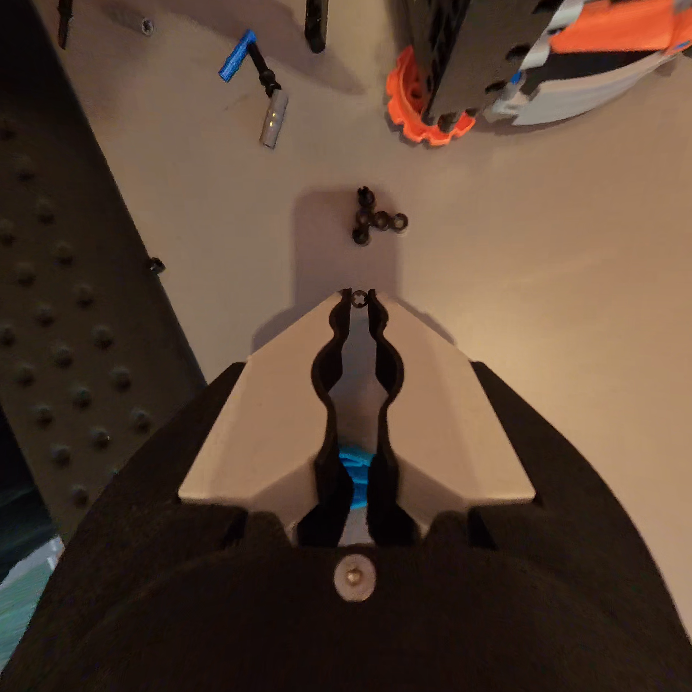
Question: Who's farther from the camera here, the black T-shaped connector at <376, 221> or the surface at <134, 162>?
Answer: surface at <134, 162>

Question: Please tell me the depth of the surface at <509, 316> as seen from the camera. Answer in mm. Just the number.
Answer: 156

Question: The surface at <203, 674> is it farther from camera than the surface at <650, 206>? Yes or no?
Answer: no

Question: Estimate depth: the surface at <269, 68>. Answer in mm. Just the number.
Answer: 161

Question: Guess how far the surface at <287, 130> is from the lens. Answer in mm. Just the number.
Answer: 164

Question: How far away does the surface at <477, 234> sit from the point where this was shot? Answer in mm. Just the number.
Answer: 154

